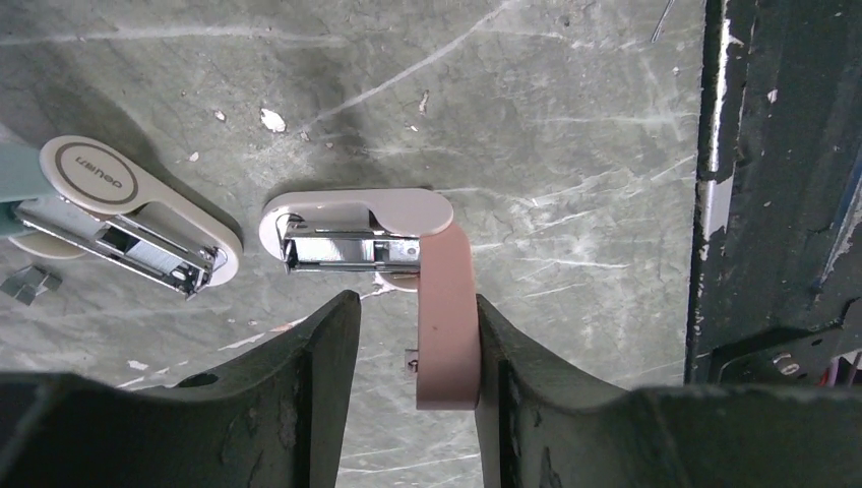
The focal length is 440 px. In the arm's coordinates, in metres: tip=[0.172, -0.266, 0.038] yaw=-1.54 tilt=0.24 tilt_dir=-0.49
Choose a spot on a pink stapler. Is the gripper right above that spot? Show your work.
Pink stapler: at (384, 233)
Spot straight below the gripper: (409, 273)
Offset right in the picture ≈ -0.007 m
Offset up in the picture ≈ 0.018 m
Picture right, in the arm's axes = (cos(yaw), sin(yaw)) = (cos(-1.54), sin(-1.54)) = (0.031, -1.000)
Picture up, in the arm's axes = (-sin(yaw), cos(yaw)) = (1.000, 0.031)
Move = offset right × picture right + offset up × picture up = -0.007 × (0.031, -1.000) + 0.018 × (1.000, 0.031) = (0.018, 0.008) m
New position = tip + move = (0.172, -0.266) + (0.018, 0.008) = (0.190, -0.258) m
Length of the move = √(0.018² + 0.008²) = 0.01970 m
Lined up (within 0.02 m)? 0.01970 < 0.02, so yes
